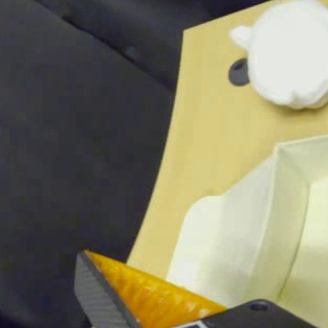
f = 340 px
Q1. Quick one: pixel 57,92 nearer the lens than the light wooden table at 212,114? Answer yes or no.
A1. no

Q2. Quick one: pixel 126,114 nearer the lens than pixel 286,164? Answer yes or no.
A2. no

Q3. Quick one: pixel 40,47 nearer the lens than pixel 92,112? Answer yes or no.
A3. yes

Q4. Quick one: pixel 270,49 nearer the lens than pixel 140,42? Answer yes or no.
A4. yes

